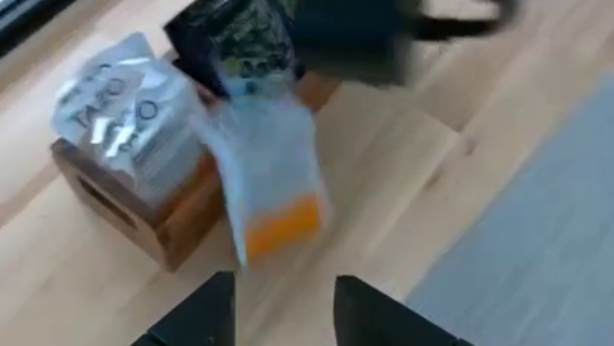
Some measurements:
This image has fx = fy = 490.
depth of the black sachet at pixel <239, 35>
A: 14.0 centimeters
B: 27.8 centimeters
B
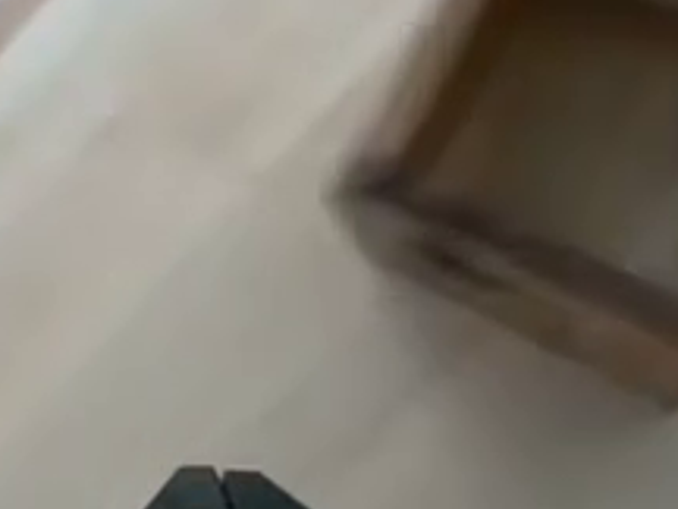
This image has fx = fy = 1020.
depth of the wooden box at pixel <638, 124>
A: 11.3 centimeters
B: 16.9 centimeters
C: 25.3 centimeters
C
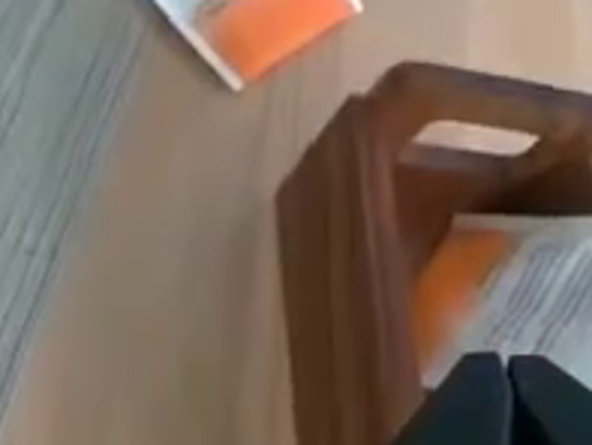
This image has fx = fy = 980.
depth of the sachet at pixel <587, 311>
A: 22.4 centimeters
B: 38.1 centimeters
A
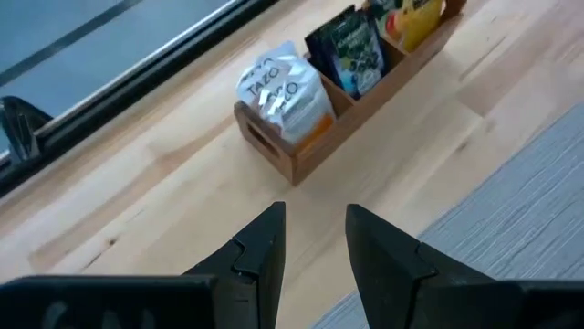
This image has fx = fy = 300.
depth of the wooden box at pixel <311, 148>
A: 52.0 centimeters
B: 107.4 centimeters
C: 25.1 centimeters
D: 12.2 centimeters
C
